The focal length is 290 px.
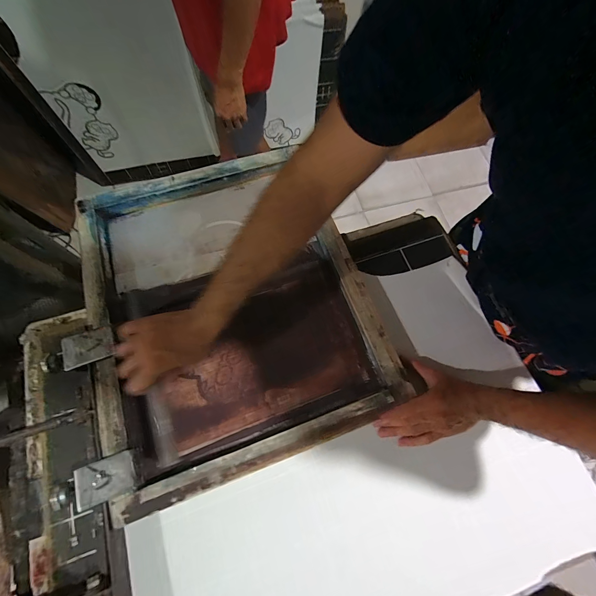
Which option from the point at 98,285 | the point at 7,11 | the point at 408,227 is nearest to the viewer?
the point at 98,285

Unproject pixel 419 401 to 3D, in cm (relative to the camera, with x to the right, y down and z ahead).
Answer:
(18.8, 15.9, 45.1)

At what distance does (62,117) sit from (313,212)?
1.350 meters

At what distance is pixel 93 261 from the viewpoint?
0.528 meters

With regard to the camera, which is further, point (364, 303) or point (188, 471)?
point (364, 303)

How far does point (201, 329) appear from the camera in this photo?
0.392 metres

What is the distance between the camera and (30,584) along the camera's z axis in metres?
0.408

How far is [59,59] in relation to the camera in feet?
3.146

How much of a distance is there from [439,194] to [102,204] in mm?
1561

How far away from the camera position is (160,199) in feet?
1.945

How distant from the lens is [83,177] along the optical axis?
4.827 ft

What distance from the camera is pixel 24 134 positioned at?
1211 millimetres

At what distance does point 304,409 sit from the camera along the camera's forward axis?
487 millimetres

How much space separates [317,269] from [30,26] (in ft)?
3.670

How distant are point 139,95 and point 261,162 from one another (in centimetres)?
97.4

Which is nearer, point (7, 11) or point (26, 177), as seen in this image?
point (7, 11)

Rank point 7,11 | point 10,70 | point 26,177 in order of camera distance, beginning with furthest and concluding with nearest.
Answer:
point 26,177, point 10,70, point 7,11

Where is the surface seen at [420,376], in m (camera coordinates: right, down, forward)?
(0.201, 0.129, 0.482)

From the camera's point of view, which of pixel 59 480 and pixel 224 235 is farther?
pixel 224 235

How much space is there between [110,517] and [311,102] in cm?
163.3

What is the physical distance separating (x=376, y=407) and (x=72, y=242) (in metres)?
1.577

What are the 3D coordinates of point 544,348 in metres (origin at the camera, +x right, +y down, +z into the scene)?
(0.311, 0.063, 0.369)

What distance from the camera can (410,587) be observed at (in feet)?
1.384
